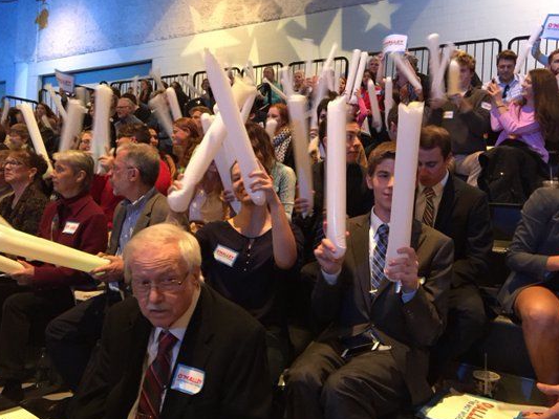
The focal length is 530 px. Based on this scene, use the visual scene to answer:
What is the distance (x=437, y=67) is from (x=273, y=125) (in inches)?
46.7

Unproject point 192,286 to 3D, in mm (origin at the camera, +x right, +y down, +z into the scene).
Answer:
(-275, 244, 1679)

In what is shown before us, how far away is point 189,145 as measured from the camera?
149 inches

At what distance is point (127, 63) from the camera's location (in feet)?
45.5

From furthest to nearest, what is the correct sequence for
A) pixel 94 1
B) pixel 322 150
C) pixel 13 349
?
pixel 94 1
pixel 322 150
pixel 13 349

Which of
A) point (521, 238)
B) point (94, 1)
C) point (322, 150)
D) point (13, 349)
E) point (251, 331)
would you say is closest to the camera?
point (251, 331)

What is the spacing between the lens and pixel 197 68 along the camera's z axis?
12.4 metres

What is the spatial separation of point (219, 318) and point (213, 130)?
2.02ft

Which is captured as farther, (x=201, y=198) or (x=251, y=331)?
(x=201, y=198)

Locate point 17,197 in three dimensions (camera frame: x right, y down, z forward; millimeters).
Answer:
(-1807, -84, 3656)

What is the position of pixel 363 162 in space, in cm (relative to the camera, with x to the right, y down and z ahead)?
(58, -33, 367)

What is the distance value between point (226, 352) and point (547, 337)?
127cm

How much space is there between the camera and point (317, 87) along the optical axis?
386 cm

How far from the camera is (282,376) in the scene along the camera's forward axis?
2.34 m

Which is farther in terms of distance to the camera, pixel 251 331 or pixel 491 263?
pixel 491 263

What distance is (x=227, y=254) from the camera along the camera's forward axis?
2358 millimetres

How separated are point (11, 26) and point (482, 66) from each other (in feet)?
47.3

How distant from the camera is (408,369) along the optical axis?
2.02 m

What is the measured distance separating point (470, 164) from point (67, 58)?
14.1m

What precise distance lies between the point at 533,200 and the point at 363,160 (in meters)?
1.50

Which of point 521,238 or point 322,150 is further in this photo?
point 322,150

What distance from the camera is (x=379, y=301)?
2116mm

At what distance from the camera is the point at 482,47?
8.47 meters
